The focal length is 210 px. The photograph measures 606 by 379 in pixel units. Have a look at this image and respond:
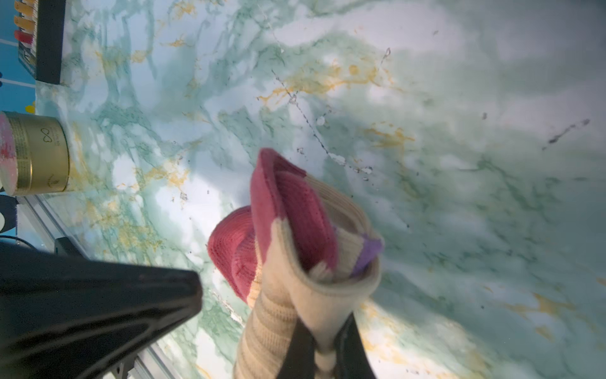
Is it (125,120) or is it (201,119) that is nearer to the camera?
(201,119)

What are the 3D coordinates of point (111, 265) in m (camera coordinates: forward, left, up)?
(0.066, 0.065, -0.024)

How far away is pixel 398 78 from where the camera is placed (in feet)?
0.330

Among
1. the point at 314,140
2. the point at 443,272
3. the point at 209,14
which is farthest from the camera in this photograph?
the point at 209,14

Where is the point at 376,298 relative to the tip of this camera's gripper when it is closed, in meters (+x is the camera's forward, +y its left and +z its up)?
(0.020, -0.031, -0.007)

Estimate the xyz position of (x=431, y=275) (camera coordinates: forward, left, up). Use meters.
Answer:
(0.101, -0.053, -0.041)

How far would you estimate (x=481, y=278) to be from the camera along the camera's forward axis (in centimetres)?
9.3

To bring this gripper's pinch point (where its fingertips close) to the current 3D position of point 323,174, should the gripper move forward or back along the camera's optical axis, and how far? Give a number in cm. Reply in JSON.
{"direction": "forward", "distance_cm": 2.7}

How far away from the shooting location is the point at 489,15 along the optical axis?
0.084 meters

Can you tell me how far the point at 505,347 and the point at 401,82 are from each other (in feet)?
0.390

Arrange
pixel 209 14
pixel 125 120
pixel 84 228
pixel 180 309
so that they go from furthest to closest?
1. pixel 84 228
2. pixel 125 120
3. pixel 209 14
4. pixel 180 309

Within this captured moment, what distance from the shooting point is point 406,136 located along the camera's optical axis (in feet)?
0.331

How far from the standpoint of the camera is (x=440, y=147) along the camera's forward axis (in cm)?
9.5

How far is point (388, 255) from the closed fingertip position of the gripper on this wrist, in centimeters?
4.2

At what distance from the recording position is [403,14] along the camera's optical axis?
0.319 feet

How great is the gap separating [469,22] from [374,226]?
0.092 meters

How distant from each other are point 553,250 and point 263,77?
162 millimetres

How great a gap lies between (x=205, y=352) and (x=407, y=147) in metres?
0.224

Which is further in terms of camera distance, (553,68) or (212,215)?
(212,215)

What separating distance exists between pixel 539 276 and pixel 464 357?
0.048 meters

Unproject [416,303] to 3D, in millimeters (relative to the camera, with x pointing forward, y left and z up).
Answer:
(105, -48, -56)

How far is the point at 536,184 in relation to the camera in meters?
0.082

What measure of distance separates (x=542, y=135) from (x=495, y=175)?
2.0cm

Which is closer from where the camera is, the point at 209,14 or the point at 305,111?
the point at 305,111

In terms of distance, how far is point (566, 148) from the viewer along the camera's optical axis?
7.8cm

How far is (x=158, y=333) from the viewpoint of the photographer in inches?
2.97

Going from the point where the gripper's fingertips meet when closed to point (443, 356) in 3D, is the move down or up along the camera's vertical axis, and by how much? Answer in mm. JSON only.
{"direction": "down", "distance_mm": 27}
